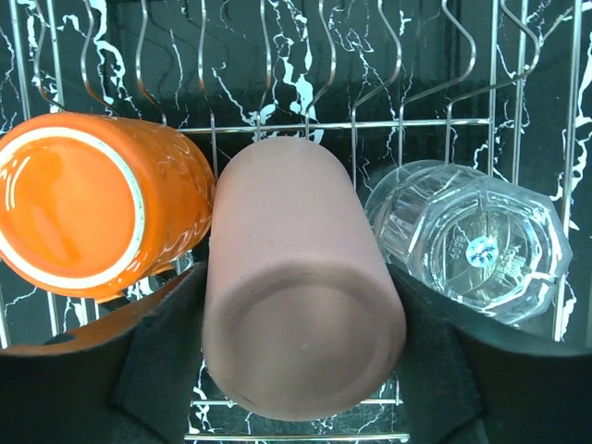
In the image, the sideways direction away from the cup at column 105, row 196 for the gripper is right.
toward the cup at column 105, row 196, the camera-relative depth direction for the pink tumbler at column 305, row 316: farther
In this picture, the rack at column 521, row 73 is positioned, with respect to the cup at column 105, row 196, to the right.
The side of the image the cup at column 105, row 196 must move toward to reach the pink tumbler at column 305, row 316 is the right.
